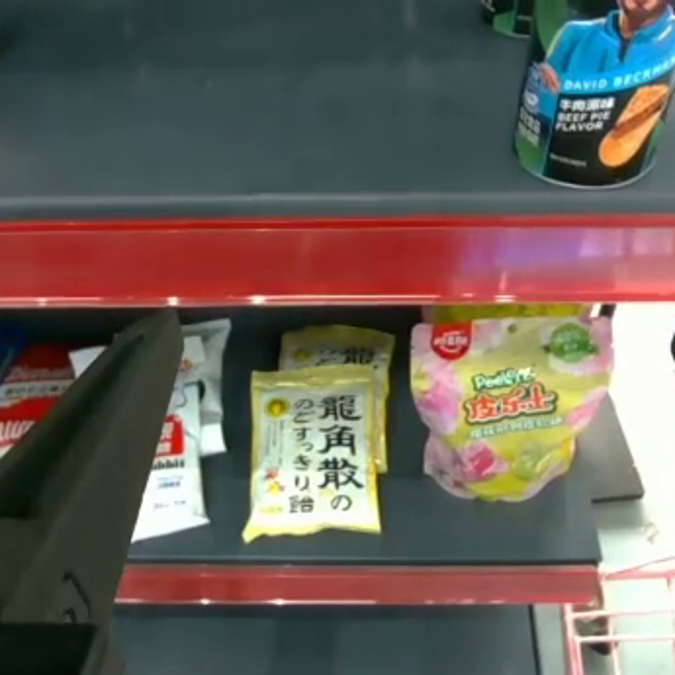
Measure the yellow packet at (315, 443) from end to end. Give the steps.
Real size ~ 19.3 cm
Opposite edges: (311, 532), (319, 366)
Apparent size = sqrt((319 - 311)**2 + (532 - 366)**2) = 166 px
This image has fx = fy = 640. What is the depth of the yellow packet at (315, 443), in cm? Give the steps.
Distance = focal length * real size / apparent size = 640 * 19.3 / 166 = 74.4 cm
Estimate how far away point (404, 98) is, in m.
0.35
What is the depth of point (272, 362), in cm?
79.9
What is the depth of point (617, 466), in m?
1.32
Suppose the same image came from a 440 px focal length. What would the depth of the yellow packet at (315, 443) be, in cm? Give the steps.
Distance = focal length * real size / apparent size = 440 * 19.3 / 166 = 51.2 cm
